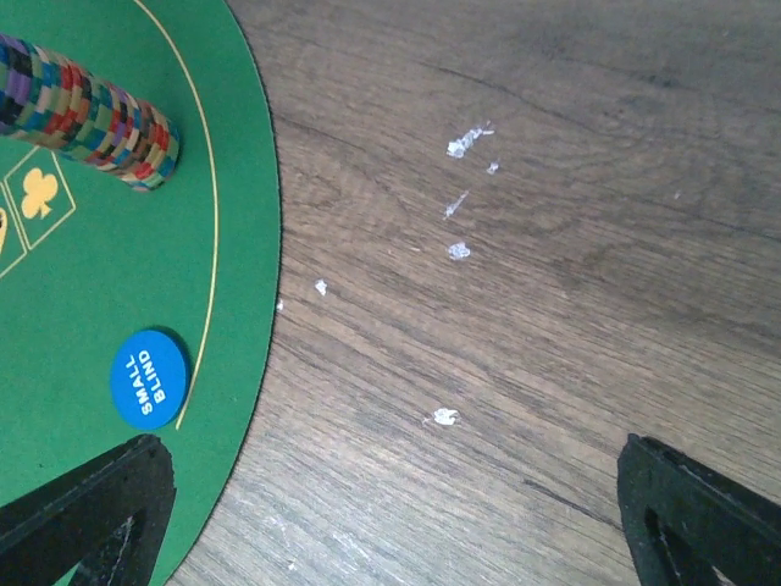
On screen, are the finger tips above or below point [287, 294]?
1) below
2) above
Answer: 1
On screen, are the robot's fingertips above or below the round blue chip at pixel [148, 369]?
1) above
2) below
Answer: 2
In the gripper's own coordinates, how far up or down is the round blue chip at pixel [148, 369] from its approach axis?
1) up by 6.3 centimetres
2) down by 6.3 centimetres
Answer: 2
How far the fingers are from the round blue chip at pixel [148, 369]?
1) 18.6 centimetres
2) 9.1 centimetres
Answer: 1
